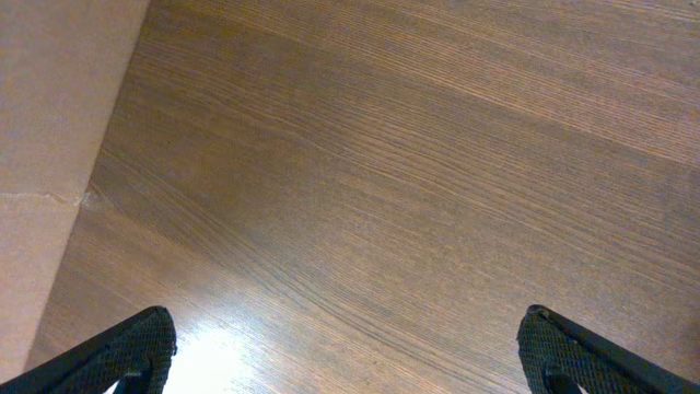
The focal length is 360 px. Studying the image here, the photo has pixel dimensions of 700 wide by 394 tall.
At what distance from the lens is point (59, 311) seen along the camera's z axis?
487mm

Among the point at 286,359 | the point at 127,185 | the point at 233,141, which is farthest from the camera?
the point at 127,185

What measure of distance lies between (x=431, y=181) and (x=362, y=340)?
183 mm

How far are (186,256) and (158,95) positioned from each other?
8.28 inches

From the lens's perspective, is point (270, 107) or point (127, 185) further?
point (127, 185)

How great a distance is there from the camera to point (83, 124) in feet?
1.48

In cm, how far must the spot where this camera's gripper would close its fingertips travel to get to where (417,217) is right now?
28.0

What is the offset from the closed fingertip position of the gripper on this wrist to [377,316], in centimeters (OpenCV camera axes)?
(2.9, 9.1, 27.8)

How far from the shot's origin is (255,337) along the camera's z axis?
40.8cm

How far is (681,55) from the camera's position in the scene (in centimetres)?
31.4

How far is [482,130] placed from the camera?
354 millimetres

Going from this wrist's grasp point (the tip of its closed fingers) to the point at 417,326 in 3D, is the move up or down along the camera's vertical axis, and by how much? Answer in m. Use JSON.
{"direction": "down", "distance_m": 0.098}

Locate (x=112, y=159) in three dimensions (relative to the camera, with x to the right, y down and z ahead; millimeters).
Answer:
(-320, -52, 470)

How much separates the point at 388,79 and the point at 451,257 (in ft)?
0.65

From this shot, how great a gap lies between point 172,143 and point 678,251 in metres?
0.55

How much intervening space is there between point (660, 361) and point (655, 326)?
30 mm

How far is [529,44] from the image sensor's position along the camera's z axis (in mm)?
346

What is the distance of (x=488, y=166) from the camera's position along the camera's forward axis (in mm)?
351

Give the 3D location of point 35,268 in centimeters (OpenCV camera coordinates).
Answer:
(-42.0, 9.4, 46.7)

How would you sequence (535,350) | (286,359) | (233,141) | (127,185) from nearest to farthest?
(535,350) → (286,359) → (233,141) → (127,185)

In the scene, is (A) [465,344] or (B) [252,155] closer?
(A) [465,344]

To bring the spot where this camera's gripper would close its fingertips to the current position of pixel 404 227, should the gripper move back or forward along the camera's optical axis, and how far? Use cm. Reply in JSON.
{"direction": "forward", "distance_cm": 27.4}

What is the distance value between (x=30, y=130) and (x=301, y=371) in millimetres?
411

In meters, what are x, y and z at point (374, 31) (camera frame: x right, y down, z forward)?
(0.025, -0.182, 0.386)

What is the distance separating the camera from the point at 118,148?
0.47m

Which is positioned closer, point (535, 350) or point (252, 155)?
point (535, 350)

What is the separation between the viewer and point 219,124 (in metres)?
0.43
